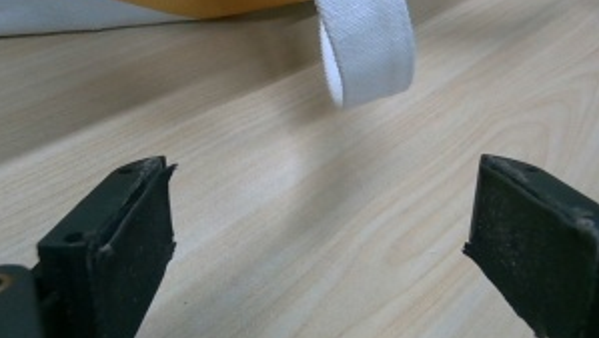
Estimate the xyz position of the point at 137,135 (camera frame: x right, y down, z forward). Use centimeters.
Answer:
(-5.9, -1.2, 15.6)

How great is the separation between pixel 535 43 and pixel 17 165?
0.281 m

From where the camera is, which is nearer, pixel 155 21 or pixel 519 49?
pixel 155 21

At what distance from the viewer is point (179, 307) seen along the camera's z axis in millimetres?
129

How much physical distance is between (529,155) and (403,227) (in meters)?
0.086

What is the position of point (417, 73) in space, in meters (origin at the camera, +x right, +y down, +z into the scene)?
(0.059, -0.049, 0.218)

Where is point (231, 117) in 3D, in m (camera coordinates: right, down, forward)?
(-0.027, -0.021, 0.172)

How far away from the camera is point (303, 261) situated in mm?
147

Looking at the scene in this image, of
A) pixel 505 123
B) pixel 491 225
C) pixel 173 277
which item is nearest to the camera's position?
pixel 491 225

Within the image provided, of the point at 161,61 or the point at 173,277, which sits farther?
the point at 161,61

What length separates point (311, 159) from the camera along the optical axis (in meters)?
0.171

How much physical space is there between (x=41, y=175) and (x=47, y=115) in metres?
0.025

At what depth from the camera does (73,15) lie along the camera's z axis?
0.162m

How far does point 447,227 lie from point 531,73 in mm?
132

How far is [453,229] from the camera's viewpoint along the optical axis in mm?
171

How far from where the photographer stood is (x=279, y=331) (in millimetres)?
133

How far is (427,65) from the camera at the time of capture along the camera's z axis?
22.5cm

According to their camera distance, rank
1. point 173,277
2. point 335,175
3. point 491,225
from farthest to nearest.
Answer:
point 335,175 > point 173,277 > point 491,225

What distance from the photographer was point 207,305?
13.1 cm

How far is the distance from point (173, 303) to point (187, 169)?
47 millimetres

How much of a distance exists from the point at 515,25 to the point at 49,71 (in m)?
0.262

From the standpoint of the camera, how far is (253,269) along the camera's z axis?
0.141 meters
